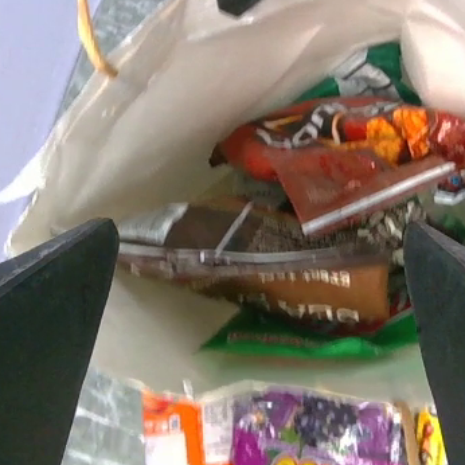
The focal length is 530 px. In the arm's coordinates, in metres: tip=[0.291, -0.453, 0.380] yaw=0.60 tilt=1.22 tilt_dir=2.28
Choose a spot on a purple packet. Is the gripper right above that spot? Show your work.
Purple packet: pixel (297, 437)
Where the gripper would land: (365, 287)
Error right in the image: about -0.089 m
Error up in the image: about -0.098 m
Image right, in the arm's axes = (cos(yaw), sin(yaw)) = (cos(0.60), sin(0.60)) = (0.825, 0.565)
Image up, in the arm's axes = (-sin(yaw), cos(yaw)) = (-0.565, 0.825)
Move = error right * image right + error up * image up = -0.089 * (0.825, 0.565) + (-0.098) * (-0.565, 0.825) = (-0.018, -0.131) m
Goal = tip + move = (0.291, -0.453) + (-0.018, -0.131) = (0.273, -0.584) m
Distance to move = sqrt((-0.018)^2 + (-0.131)^2) = 0.132 m
Lined up (within 0.02 m)? 0.132 >= 0.02, so no
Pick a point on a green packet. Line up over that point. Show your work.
Green packet: pixel (371, 71)
Where the gripper would land: (365, 287)
Error right in the image: about -0.011 m
Error up in the image: about 0.209 m
Image right, in the arm's axes = (cos(yaw), sin(yaw)) = (cos(0.60), sin(0.60)) = (0.825, 0.565)
Image up, in the arm's axes = (-sin(yaw), cos(yaw)) = (-0.565, 0.825)
Move = error right * image right + error up * image up = -0.011 * (0.825, 0.565) + 0.209 * (-0.565, 0.825) = (-0.127, 0.166) m
Goal = tip + move = (0.291, -0.453) + (-0.127, 0.166) = (0.164, -0.287) m
Distance to move = sqrt((-0.127)^2 + 0.166^2) = 0.209 m
Lined up before the move (within 0.02 m)? 0.209 >= 0.02, so no
